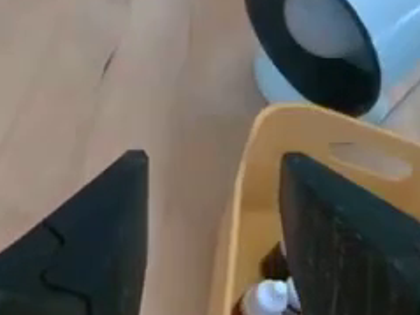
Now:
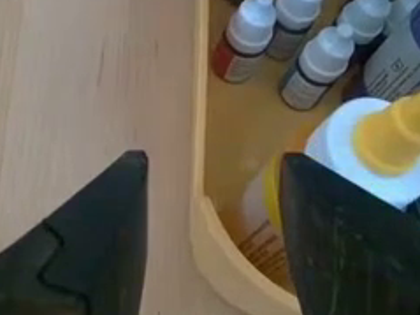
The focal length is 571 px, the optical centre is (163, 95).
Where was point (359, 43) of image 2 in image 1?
out of view
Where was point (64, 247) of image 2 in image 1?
on the gripper
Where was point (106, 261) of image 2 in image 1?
on the gripper
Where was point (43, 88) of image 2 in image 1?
out of view
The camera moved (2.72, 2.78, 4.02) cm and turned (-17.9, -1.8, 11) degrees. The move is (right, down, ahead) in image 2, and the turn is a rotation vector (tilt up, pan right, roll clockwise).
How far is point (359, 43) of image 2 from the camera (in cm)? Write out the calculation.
Match in image 1: out of view, so can't triangulate
Depth ≈ 23.1 cm
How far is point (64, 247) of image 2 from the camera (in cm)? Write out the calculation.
Match in image 1: it moves with the camera, so can't triangulate
Depth ≈ 6.8 cm
